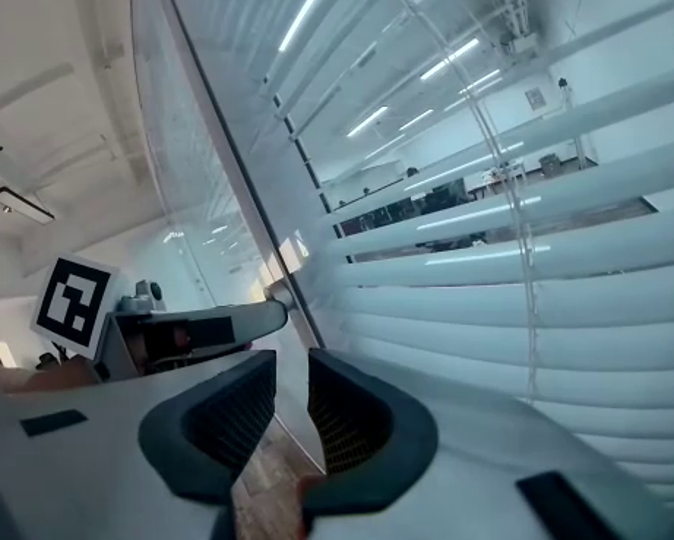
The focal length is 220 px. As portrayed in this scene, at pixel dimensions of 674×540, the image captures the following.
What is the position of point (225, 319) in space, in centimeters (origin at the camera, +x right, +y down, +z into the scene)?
(-8.4, 4.0, 15.5)

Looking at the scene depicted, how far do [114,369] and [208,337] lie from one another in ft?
0.253

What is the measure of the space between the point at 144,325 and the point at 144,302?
21 mm

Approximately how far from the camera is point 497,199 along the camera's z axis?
0.121 meters

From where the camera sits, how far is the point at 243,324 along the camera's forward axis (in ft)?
0.533

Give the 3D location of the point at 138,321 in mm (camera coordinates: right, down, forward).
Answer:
(-142, 42, 120)

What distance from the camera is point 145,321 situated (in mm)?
123

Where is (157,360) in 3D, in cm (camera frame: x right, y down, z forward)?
(-13.4, 7.5, 13.1)

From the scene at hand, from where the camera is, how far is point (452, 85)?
0.343 ft

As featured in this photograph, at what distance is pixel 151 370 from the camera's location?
126 mm

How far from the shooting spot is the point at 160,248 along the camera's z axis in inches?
119.56

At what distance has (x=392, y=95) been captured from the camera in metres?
0.131

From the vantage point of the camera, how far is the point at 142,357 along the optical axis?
124mm

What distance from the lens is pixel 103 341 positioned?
3.96 inches
